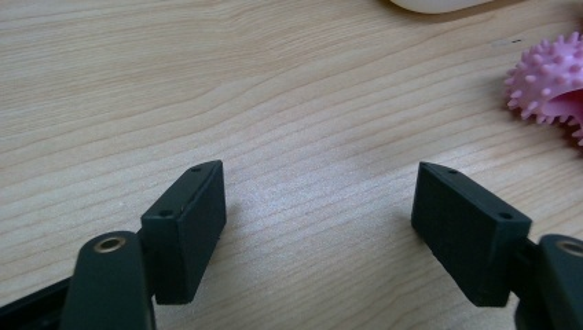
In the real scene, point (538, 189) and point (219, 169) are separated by 0.118 meters, point to point.
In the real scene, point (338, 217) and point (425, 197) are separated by 0.032 meters, point to point.
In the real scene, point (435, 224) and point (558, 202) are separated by 0.066 meters, point to point.
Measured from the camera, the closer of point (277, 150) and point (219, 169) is point (219, 169).
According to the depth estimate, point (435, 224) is 0.082 meters from the camera.
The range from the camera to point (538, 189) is 0.113 meters.
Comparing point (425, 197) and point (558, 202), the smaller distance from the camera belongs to point (425, 197).
